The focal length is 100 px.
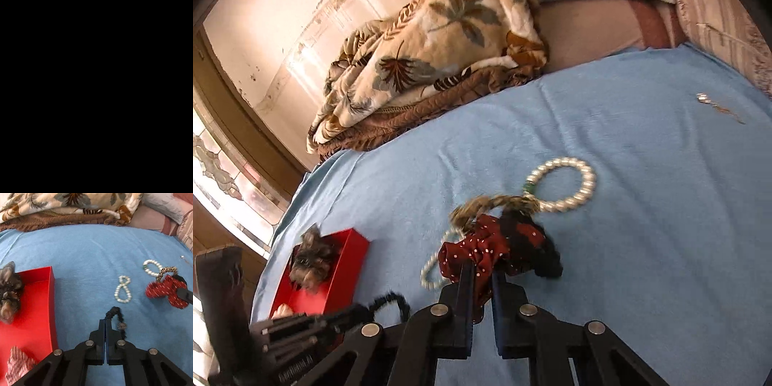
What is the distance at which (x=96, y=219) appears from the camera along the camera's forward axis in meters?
0.371

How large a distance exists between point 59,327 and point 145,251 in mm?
323

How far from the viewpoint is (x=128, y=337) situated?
144 mm

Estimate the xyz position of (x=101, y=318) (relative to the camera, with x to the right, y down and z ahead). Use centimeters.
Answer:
(0.8, 4.6, 16.1)

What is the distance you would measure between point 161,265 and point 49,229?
430 mm

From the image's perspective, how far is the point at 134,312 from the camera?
172 millimetres

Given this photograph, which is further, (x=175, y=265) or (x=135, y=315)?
(x=175, y=265)

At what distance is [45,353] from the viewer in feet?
0.377

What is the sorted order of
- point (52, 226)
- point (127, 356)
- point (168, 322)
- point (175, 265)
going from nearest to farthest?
point (127, 356)
point (168, 322)
point (175, 265)
point (52, 226)

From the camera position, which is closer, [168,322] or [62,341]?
[62,341]

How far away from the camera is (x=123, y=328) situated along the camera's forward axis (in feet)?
0.474

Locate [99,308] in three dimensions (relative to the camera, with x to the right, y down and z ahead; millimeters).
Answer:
(5, 31, 170)

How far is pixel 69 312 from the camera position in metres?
0.160

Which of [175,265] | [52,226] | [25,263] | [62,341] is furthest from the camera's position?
[52,226]

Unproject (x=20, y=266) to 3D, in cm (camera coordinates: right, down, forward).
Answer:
(-19.7, -6.3, 20.6)

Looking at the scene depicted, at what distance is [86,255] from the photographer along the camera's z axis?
0.244m

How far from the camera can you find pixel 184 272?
27.4 cm

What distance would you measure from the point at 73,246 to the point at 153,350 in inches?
11.19

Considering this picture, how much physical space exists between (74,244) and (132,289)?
20.2 centimetres

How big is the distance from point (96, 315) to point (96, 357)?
0.098 meters

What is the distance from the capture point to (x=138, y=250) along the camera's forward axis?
0.955 feet

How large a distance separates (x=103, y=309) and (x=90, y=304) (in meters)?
0.024

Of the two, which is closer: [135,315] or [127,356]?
[127,356]
